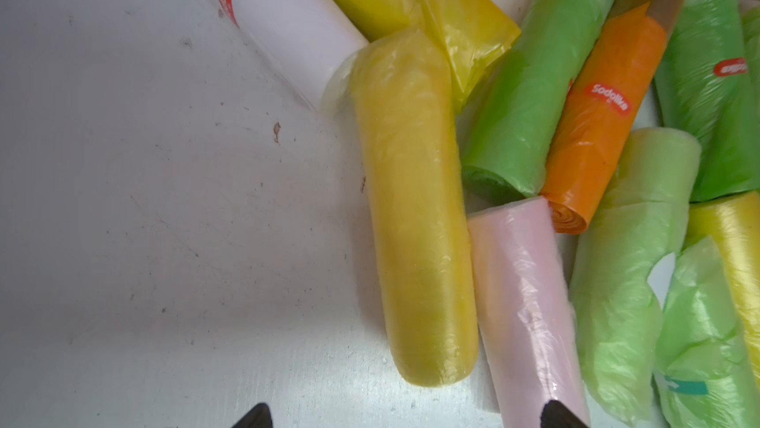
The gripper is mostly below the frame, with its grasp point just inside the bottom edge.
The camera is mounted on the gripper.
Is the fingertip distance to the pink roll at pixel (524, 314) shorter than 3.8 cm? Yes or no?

no

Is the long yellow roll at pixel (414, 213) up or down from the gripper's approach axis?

It's up.

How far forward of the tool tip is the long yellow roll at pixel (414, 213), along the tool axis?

That'd be 2.9 in.

